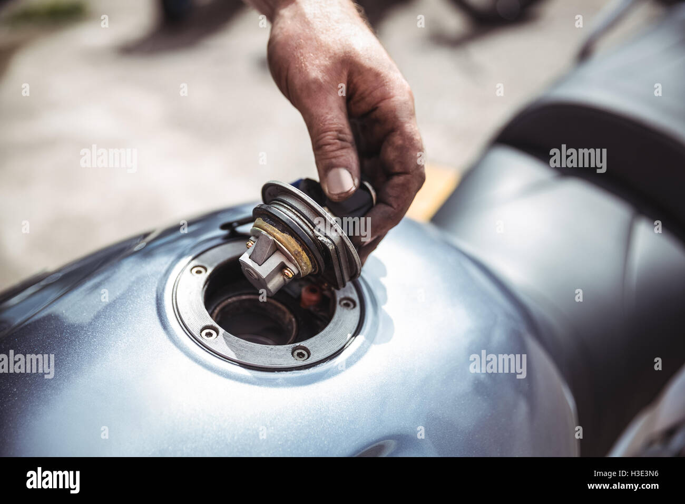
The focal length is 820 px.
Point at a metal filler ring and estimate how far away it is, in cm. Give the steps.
Location: (251, 349)
Endpoints: (173, 294), (346, 346)
Apparent size = sqrt((346 - 173)^2 + (346 - 294)^2) = 181 px
Actual size ≈ 9.3 cm
Distance from the camera = focal length * actual size / apparent size = 820 * 9.3 / 181 = 42.1 cm
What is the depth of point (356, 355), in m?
0.43
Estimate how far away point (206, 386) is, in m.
0.40
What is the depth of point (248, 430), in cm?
39.2
